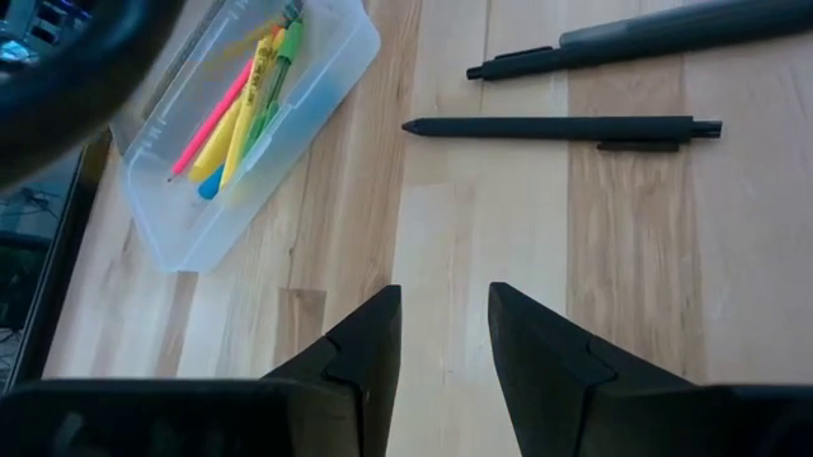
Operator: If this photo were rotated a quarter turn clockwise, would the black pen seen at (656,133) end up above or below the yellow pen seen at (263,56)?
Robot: below
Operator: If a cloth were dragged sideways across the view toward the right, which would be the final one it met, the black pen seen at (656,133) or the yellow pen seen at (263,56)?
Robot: the black pen
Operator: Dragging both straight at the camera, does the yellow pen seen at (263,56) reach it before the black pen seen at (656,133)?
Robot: no
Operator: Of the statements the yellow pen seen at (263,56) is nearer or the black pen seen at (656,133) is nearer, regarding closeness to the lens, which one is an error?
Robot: the yellow pen is nearer
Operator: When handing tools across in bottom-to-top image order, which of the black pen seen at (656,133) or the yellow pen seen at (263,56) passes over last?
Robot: the yellow pen
